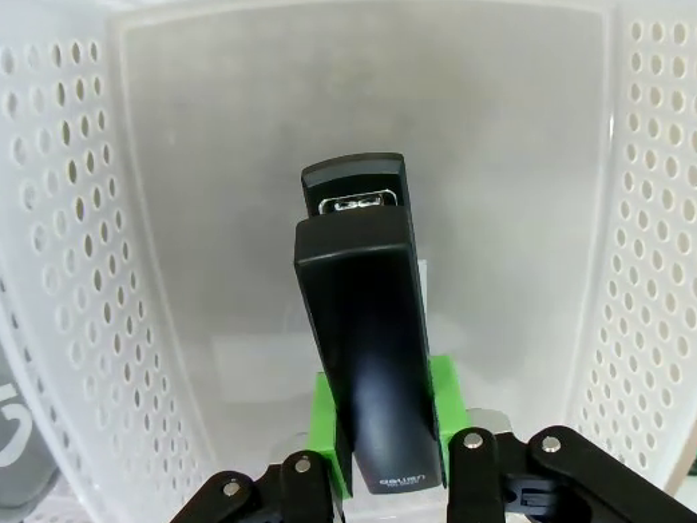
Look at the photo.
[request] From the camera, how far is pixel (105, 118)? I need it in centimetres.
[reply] 14.6 cm
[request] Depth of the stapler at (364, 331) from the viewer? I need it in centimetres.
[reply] 11.3 cm
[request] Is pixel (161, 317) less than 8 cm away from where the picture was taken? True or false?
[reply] false
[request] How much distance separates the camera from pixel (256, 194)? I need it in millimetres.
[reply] 172 mm
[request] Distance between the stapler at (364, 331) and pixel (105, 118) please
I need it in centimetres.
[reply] 11.3 cm
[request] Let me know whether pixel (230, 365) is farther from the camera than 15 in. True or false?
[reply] false
